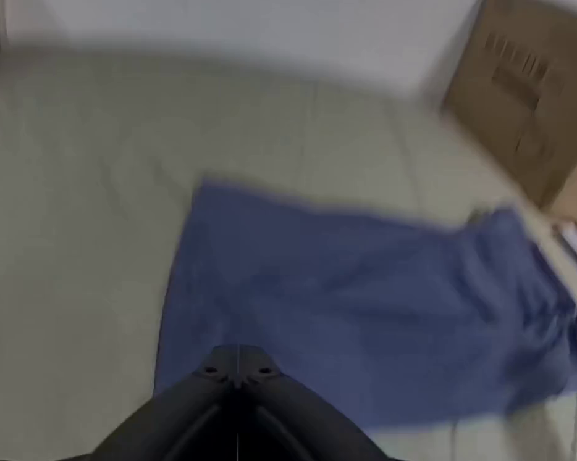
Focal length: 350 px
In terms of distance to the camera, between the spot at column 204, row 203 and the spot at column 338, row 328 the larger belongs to the spot at column 204, row 203.
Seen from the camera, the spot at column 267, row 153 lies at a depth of fifty-four centimetres.
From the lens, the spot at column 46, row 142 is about forty-two centimetres away.
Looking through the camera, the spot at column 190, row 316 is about thirty-one centimetres away.
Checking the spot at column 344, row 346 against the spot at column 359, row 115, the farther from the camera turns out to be the spot at column 359, row 115.
